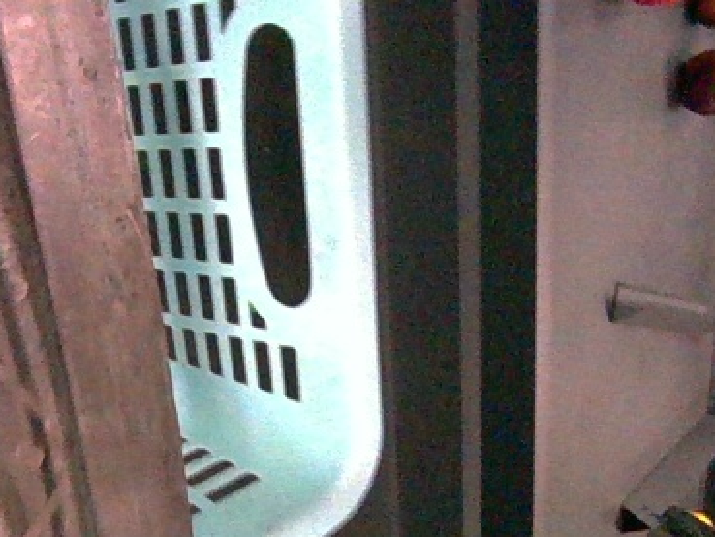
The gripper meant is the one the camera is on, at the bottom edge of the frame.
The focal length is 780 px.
Q: Gripper needs to go left or right to reach the handle at pixel (x=55, y=377)? Reply in plain English.
A: The answer is left.
Q: wrist cam says up or down from the gripper's centerline for the handle at pixel (x=55, y=377)? Reply in plain English.
A: Direction: up.
Q: Can you tell how far the handle at pixel (x=55, y=377) is from the camera? Answer in centimetres. Reply in plain English.
A: That's 9.1 cm.
